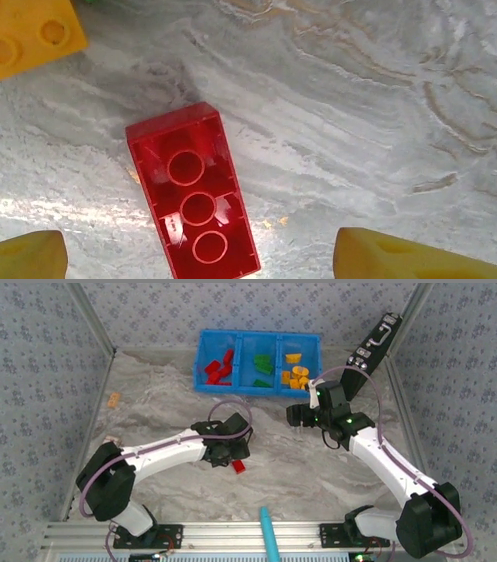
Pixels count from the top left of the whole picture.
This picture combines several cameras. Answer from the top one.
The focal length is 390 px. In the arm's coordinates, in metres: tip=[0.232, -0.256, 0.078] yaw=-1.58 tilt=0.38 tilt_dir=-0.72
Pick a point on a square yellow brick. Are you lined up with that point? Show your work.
Square yellow brick: pixel (14, 11)
Going straight down, the gripper lands at: (166, 185)
Offset right in the image ≈ -0.045 m
Offset up in the image ≈ 0.059 m
Image right, in the arm's axes = (cos(yaw), sin(yaw)) = (cos(-1.58), sin(-1.58)) = (-0.009, -1.000)
Image up, in the arm's axes = (-sin(yaw), cos(yaw)) = (1.000, -0.009)
Move = offset right * image right + offset up * image up = -0.045 * (-0.009, -1.000) + 0.059 * (1.000, -0.009) = (0.059, 0.044) m
Target = tip + move = (0.232, -0.256) + (0.059, 0.044) = (0.291, -0.212) m
Length of the move = sqrt(0.059^2 + 0.044^2) = 0.074 m
Lined up (within 0.02 m)? 0.074 >= 0.02, so no
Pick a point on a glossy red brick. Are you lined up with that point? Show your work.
Glossy red brick: pixel (193, 202)
Going straight down, the gripper lands at: (166, 185)
Offset right in the image ≈ 0.009 m
Offset up in the image ≈ -0.008 m
Image right, in the arm's axes = (cos(yaw), sin(yaw)) = (cos(-1.58), sin(-1.58)) = (-0.009, -1.000)
Image up, in the arm's axes = (-sin(yaw), cos(yaw)) = (1.000, -0.009)
Move = offset right * image right + offset up * image up = 0.009 * (-0.009, -1.000) + (-0.008) * (1.000, -0.009) = (-0.008, -0.009) m
Target = tip + move = (0.232, -0.256) + (-0.008, -0.009) = (0.224, -0.265) m
Length of the move = sqrt((-0.008)^2 + (-0.009)^2) = 0.012 m
Lined up (within 0.02 m)? 0.012 < 0.02, so yes
